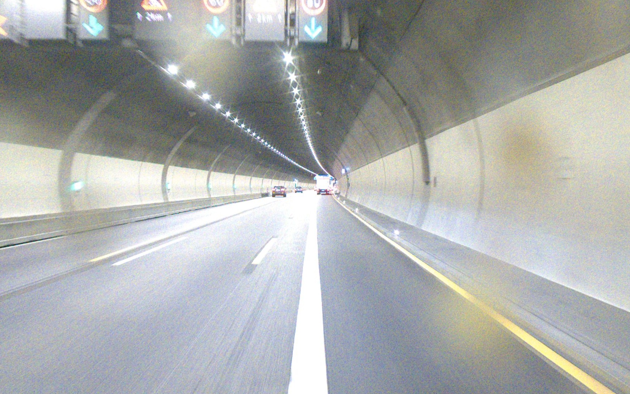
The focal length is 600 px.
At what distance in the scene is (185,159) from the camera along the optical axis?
185 ft

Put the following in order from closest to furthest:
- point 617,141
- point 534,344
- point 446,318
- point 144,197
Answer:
point 534,344
point 446,318
point 617,141
point 144,197

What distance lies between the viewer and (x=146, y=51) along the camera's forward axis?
17.3 meters

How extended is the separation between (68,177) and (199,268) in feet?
75.0

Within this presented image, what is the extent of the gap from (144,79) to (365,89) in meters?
12.7

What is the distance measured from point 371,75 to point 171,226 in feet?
30.7

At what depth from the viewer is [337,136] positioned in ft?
179

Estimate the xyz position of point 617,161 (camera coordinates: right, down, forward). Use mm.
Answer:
(4045, -455, 7994)

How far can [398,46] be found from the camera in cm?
1709

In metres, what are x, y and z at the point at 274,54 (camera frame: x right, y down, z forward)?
(-1.18, -3.97, 17.53)

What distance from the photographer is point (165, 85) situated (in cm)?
3537

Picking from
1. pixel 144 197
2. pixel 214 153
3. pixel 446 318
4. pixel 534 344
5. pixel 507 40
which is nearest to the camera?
pixel 534 344

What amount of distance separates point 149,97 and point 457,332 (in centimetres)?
3193

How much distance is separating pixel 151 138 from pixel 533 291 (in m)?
37.8

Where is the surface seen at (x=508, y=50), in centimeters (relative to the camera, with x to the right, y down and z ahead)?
(349, -252, 1080)

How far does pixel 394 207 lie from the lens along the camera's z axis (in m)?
28.9

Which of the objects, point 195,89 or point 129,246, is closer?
point 129,246

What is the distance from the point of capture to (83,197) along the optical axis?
33468 mm

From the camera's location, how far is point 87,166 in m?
34.0

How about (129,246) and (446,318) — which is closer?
(446,318)

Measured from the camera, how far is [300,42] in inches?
660

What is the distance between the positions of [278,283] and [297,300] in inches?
65.1

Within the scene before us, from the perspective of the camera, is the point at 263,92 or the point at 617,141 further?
the point at 263,92
